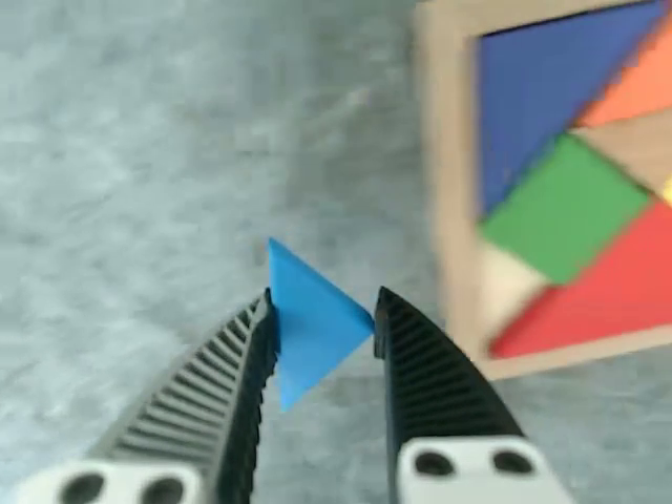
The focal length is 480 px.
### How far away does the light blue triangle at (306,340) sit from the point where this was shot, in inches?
I'd estimate 4.7 inches.

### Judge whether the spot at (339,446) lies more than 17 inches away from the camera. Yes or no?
No.

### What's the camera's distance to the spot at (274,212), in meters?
Approximately 0.143 meters.

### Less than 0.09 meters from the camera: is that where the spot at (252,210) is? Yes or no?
No.

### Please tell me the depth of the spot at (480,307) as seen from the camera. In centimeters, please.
15.4 centimeters or so.

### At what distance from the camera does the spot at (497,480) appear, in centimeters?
Roughly 7.0 centimeters from the viewpoint.

